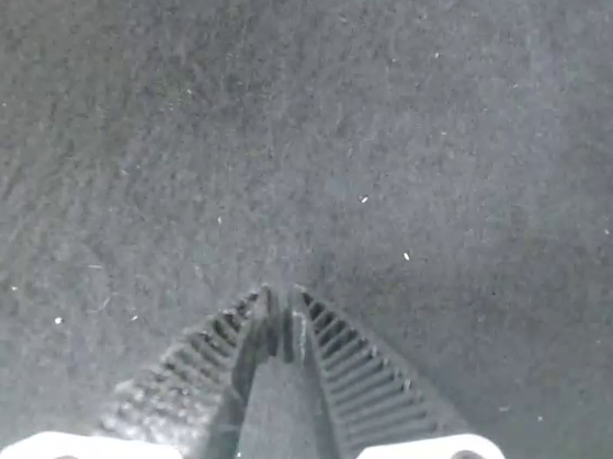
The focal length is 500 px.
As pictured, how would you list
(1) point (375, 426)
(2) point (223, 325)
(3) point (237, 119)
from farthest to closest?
(3) point (237, 119), (2) point (223, 325), (1) point (375, 426)

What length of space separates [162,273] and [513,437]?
104 millimetres

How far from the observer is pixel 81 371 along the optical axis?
138 millimetres

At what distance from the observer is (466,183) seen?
0.443 ft

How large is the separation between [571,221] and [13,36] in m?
0.17

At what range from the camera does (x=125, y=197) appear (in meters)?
0.14

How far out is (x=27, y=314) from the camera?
14.1 centimetres

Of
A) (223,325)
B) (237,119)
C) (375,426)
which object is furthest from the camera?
(237,119)

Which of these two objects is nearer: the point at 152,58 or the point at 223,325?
the point at 223,325

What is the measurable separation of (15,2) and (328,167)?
0.10 meters

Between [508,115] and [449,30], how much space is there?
2.8 centimetres

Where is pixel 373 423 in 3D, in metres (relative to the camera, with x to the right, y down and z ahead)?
(0.013, 0.036, 0.094)

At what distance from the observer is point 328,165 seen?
0.14m

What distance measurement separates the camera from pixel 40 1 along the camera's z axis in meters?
0.15

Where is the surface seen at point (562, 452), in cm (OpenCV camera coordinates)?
(6.7, 5.9, 13.2)

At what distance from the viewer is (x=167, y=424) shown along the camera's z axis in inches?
3.58

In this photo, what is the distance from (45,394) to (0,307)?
2.8 centimetres

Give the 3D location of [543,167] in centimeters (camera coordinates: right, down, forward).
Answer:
(6.4, -1.7, 13.4)

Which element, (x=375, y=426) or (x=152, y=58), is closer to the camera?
(x=375, y=426)

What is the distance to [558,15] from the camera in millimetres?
132

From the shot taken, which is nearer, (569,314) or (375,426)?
(375,426)

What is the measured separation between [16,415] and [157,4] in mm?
122

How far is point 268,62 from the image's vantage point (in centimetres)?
14.0
